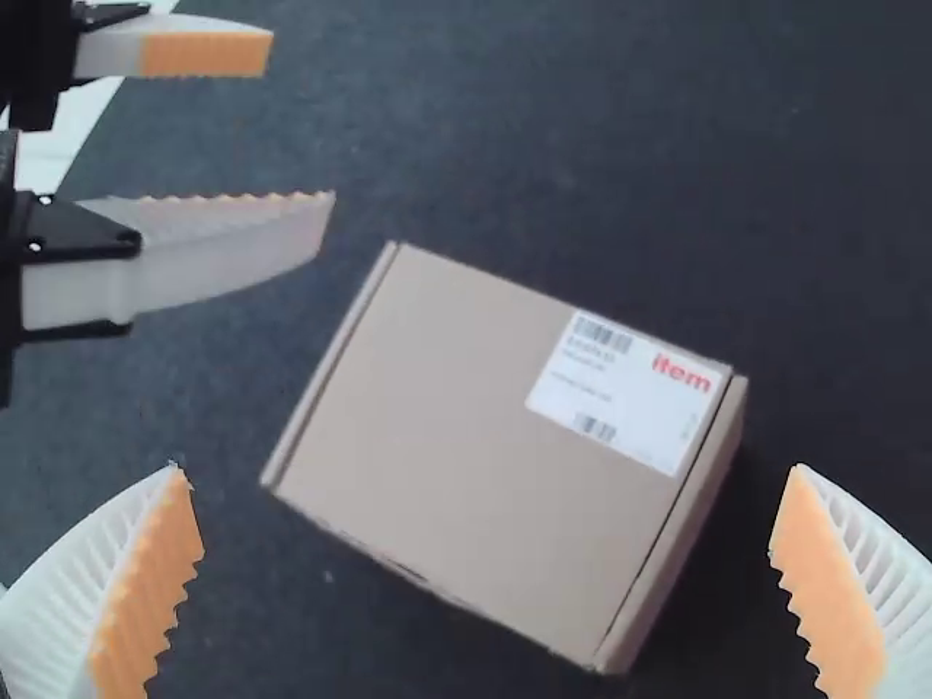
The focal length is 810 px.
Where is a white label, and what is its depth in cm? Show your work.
Location: (625, 393)
Endpoints: (601, 443), (651, 337)
Span in the image = sqrt((651 - 601)^2 + (443 - 337)^2) = 117 px
True span ≈ 4.7 cm
Distance = focal length * true span / span in the image = 810 * 4.7 / 117 = 32.5 cm
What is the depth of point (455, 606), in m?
0.388
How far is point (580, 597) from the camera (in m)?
0.283
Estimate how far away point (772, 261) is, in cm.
40.4
